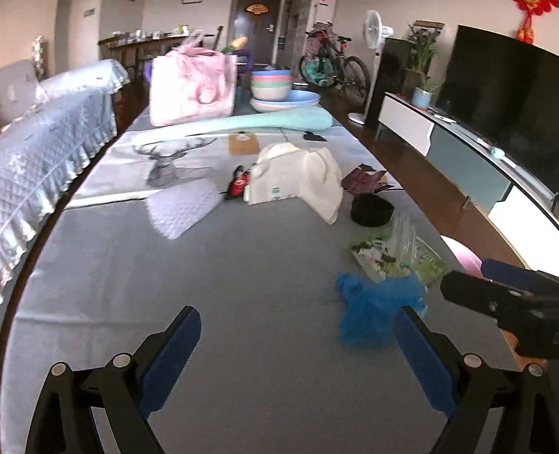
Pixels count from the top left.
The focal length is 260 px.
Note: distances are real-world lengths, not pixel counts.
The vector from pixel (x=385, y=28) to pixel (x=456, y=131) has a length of 1.260 m.
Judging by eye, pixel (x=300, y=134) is 0.566 m from the camera.
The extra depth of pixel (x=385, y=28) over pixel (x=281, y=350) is 1.343 m.
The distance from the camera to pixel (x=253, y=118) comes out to 0.543 m.
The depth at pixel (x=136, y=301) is 0.215 m.
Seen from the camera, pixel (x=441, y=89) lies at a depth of 1.221 m.
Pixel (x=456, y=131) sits 1.083 m from the camera.
